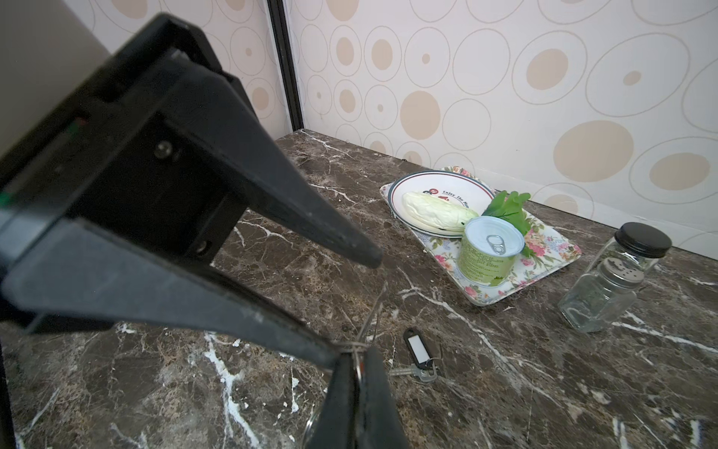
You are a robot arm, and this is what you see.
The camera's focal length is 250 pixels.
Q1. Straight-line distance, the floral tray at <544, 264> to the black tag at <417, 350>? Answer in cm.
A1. 24.6

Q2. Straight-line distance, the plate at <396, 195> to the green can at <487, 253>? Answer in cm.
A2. 21.0

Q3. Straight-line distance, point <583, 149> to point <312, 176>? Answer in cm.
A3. 53.7

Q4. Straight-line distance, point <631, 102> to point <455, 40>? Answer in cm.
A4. 29.9

